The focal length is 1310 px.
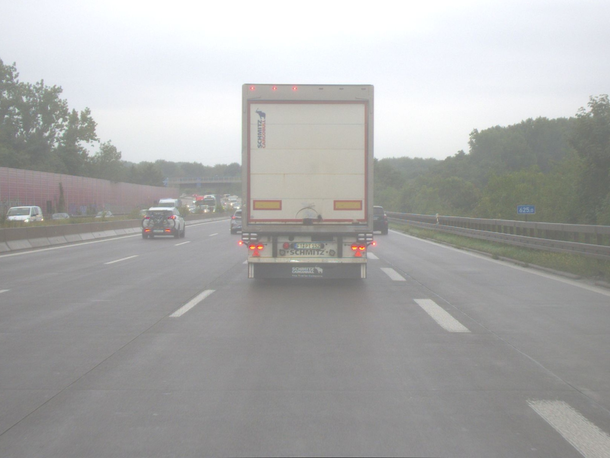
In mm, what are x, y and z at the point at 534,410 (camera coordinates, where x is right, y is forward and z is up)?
(1765, 10043, -1388)

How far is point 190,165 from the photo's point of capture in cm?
2441

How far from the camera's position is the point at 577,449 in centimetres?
831

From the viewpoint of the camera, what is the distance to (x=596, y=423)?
30.6 ft

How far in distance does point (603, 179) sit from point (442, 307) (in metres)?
32.5

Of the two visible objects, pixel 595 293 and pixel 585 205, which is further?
pixel 585 205

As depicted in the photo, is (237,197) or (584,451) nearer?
(584,451)

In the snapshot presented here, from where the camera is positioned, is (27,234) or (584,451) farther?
(27,234)

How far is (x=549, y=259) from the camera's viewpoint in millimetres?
34955

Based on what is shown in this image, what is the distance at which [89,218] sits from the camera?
6135 cm

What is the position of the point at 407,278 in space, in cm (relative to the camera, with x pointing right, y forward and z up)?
(221, 2810, -107)

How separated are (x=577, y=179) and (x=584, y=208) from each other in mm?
2641

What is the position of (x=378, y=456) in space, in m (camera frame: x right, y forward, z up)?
(0.45, 8.09, -1.40)

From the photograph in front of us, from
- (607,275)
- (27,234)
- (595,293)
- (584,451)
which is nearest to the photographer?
(584,451)

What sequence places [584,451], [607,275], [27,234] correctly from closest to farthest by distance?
[584,451] < [607,275] < [27,234]

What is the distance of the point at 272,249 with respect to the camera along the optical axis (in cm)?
2474

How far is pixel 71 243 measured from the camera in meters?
50.7

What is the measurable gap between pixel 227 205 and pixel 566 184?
39.5 meters

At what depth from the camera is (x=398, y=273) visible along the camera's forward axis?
30.6 meters

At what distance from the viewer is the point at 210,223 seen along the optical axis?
24675 millimetres

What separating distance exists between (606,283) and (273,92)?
7843mm

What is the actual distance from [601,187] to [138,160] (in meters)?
30.1

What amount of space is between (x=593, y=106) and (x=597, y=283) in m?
25.8
